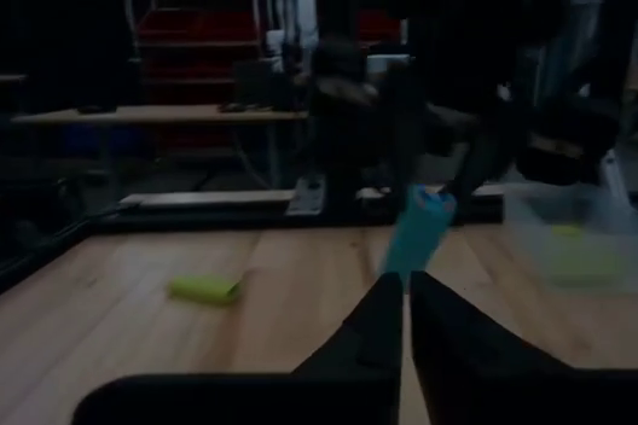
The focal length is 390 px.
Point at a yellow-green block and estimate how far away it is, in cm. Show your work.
Pixel: (210, 290)
Edges: (169, 286), (239, 293)
Size in pixels = sqrt((239 - 169)^2 + (293 - 286)^2) = 70 px
Physical size: about 7.5 cm
Distance from the camera = focal length * physical size / size in pixels = 390 * 7.5 / 70 = 41.8 cm
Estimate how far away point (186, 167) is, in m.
3.49
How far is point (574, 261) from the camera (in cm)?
40.1
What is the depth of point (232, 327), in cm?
35.5
